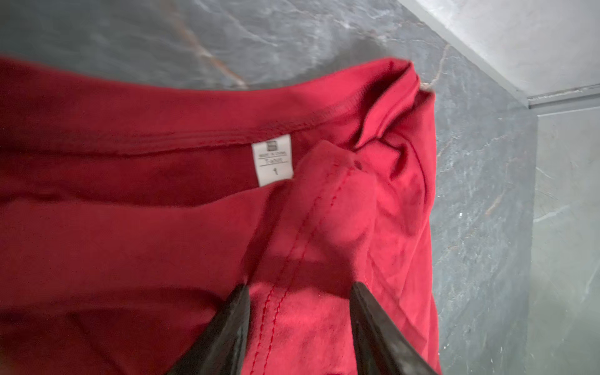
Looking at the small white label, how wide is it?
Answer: about 1.9 cm
